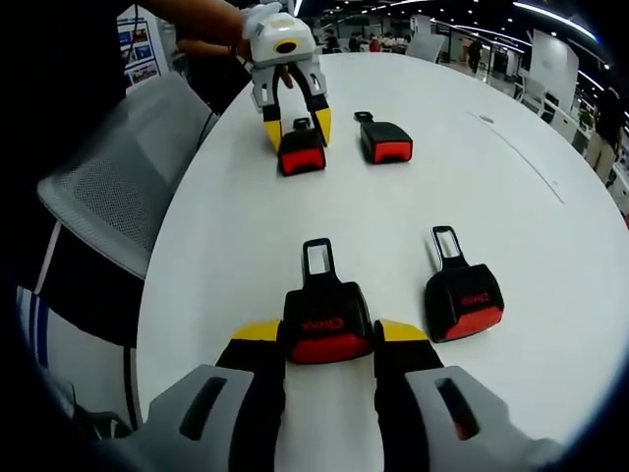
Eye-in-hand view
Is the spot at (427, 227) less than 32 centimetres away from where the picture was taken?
Yes
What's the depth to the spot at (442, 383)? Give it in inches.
2.0 inches
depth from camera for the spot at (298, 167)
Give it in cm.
21.8 centimetres
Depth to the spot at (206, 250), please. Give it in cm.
17.7 centimetres
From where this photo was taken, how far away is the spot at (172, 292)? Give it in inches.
6.0 inches
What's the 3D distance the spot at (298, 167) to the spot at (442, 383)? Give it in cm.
22.0 centimetres
